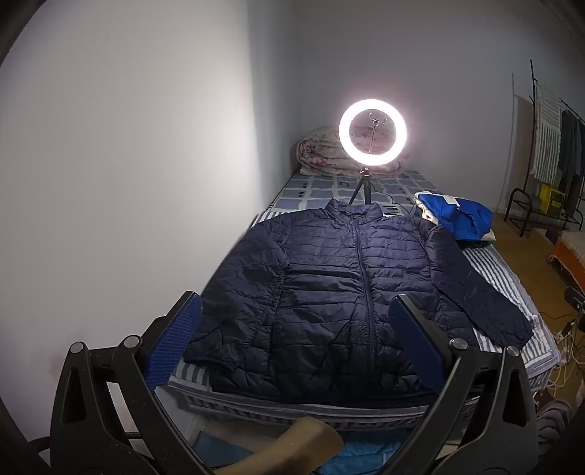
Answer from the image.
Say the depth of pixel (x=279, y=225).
Estimated at 80.4 centimeters.

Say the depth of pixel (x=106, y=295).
Estimated at 24.0 centimeters.

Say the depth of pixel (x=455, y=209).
Estimated at 63.1 centimeters.

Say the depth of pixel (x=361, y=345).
Estimated at 34.9 centimeters.

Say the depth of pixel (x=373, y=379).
Estimated at 29.3 centimeters.

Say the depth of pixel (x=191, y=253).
Estimated at 48.5 centimeters.

